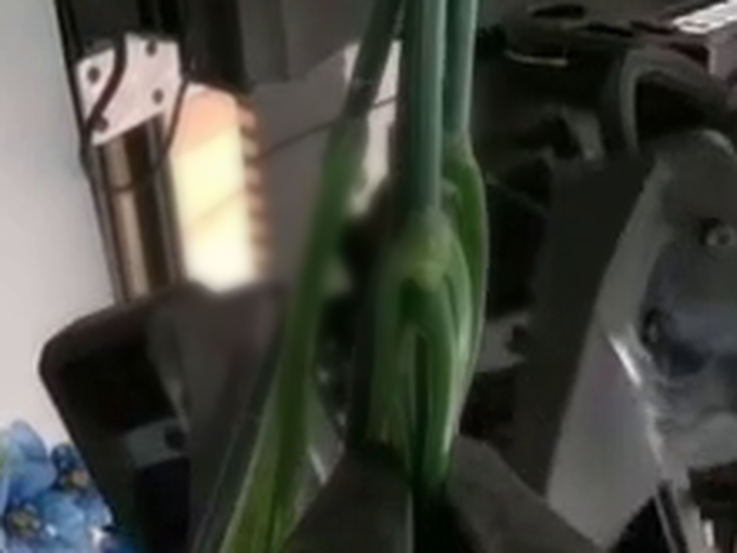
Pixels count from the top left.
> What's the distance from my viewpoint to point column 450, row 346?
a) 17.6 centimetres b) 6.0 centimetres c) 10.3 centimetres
c
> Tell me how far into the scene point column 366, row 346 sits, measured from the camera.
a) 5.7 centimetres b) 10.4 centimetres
b
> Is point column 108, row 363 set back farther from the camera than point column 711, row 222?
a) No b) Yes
b
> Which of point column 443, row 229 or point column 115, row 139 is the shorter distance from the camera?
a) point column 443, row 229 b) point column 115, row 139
a
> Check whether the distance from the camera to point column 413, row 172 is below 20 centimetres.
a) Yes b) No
a
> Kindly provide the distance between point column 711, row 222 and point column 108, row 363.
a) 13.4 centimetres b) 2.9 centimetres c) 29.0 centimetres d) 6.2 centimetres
a
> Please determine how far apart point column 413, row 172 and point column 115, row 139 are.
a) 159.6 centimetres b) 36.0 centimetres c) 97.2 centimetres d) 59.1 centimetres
d
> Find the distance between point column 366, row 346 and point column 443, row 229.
1.3 centimetres
